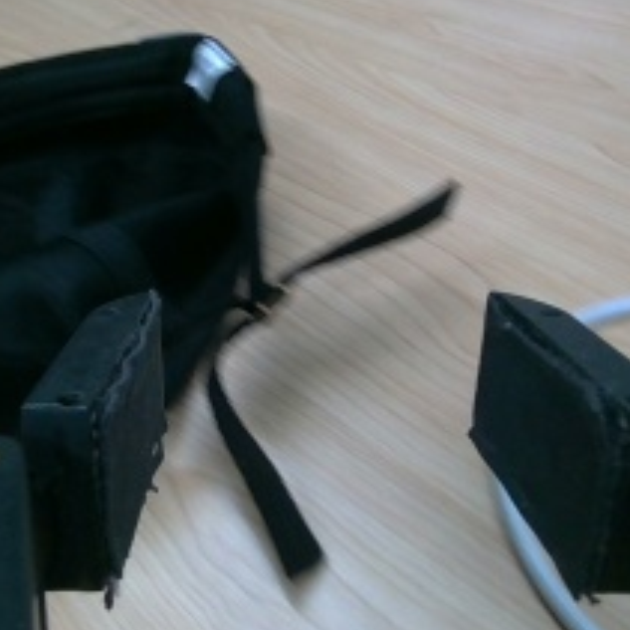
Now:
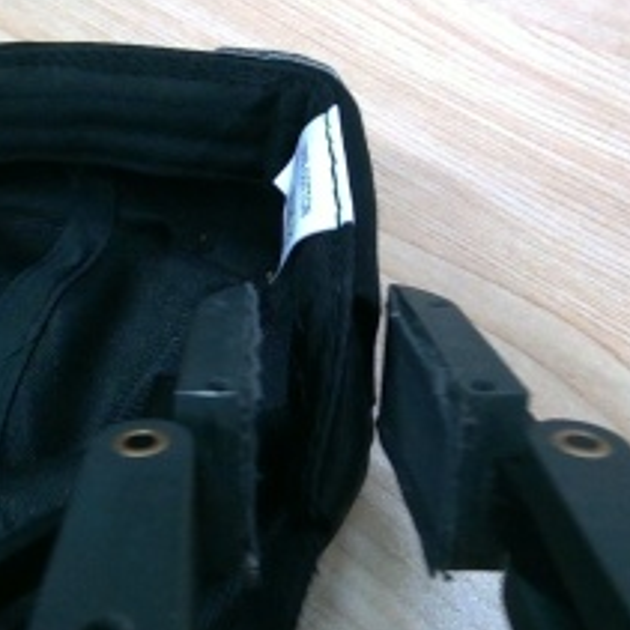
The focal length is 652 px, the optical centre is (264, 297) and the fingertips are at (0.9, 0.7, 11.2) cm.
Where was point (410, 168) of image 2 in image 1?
[356, 168]
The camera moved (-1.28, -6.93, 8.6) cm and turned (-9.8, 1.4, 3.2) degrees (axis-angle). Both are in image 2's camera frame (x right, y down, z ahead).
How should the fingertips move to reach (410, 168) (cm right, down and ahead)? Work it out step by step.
Same point in image 1: (356, 168)
Lens distortion: small
Without the rotation = (356, 168) rotated by (9.8, -1.4, -3.2) degrees = (333, 43)
Shift in y = 43 - 168 = -125 px
Pixels from centre = 43 - 297 = -254 px
Depth = (focal length · move down - pixels from centre · move ahead) / shift = (652 · (-6.93) - (-254) · 8.6) / (-125) = (-4518.36 - (-2184.4)) / (-125) = -2333.96 / (-125) = 18.7 cm
Right of the camera = (x - centre x) · depth / focal length = (410 - 264) · 18.7 / 652 = 4.2 cm
Down from the camera = (y - centre y) · depth / focal length = (168 - 297) · 18.7 / 652 = -3.7 cm
From the fingertips = (right, down, depth) - fingertips = (4.2, -3.7, 18.7) - (0.9, 0.7, 11.2) = (3.3, -4.4, 7.5) cm
If I closed now, would that point be between the fingertips? no
